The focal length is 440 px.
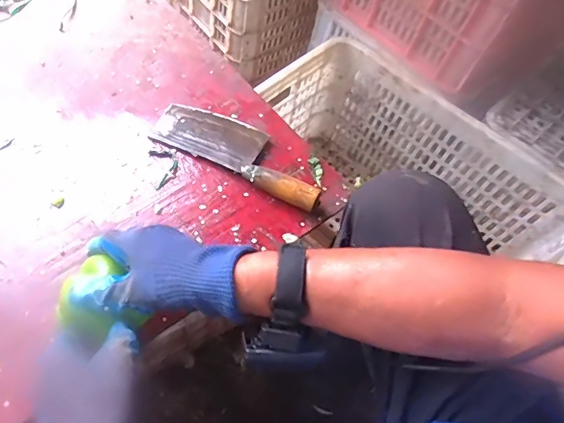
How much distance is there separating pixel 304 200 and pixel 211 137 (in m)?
0.158

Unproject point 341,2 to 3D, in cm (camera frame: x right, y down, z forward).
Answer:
(11.0, -39.4, 83.9)

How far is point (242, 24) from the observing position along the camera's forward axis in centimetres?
92.3

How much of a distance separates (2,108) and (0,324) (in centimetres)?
31.3

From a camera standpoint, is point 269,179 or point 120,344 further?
point 269,179

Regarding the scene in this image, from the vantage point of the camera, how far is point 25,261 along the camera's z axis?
0.481 m

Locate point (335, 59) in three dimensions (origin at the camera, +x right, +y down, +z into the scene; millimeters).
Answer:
(99, -288, 848)

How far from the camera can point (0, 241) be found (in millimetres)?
486

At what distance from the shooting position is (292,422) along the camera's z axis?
75.9 cm

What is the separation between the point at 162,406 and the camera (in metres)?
0.732

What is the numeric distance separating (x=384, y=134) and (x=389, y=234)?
48.6cm

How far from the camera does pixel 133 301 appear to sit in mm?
373

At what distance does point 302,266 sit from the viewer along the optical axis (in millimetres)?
362

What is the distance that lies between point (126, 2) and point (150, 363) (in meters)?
0.612

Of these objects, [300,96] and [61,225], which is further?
[300,96]

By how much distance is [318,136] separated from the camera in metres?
1.035

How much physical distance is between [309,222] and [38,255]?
1.075ft

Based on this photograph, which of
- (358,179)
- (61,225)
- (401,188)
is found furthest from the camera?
(358,179)

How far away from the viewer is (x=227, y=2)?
905 millimetres

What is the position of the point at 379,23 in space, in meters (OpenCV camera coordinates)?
(0.172, -0.339, 0.812)

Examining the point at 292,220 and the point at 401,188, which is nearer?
the point at 401,188

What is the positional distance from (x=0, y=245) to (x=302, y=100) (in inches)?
23.53

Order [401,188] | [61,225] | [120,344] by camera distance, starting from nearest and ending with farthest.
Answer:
[120,344], [401,188], [61,225]
